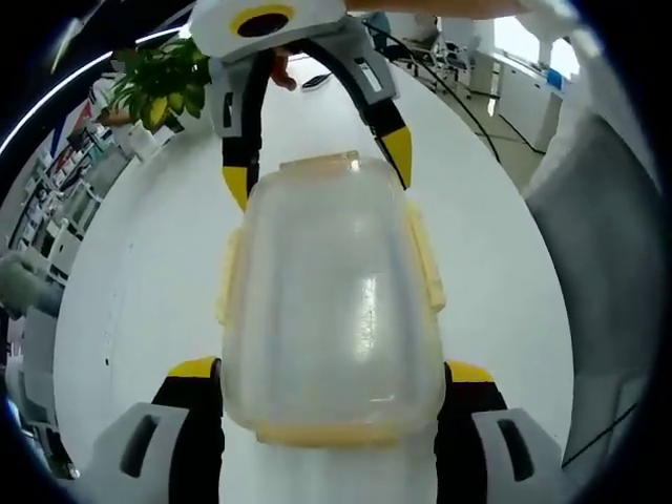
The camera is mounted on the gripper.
Which sits closer to the camera, pixel x=485, y=360 or the yellow latches located at x=426, y=256, in this frame?
Answer: the yellow latches located at x=426, y=256
Tell me how far into the scene pixel x=172, y=228 sits, measured from the camera. A rough figure will do.
Answer: 270 mm
Who's farther from the camera here, pixel x=443, y=206 or pixel x=496, y=319?
Answer: pixel x=443, y=206
Depth of pixel x=394, y=183 from the viewer? A rough figure will do.
Answer: 126 mm
How far away from the viewer does pixel x=407, y=279 sit? A rough figure will do.
Answer: 93 mm
How far is pixel x=396, y=217 from where the picture was taken? A rough figure will do.
Answer: 109 mm
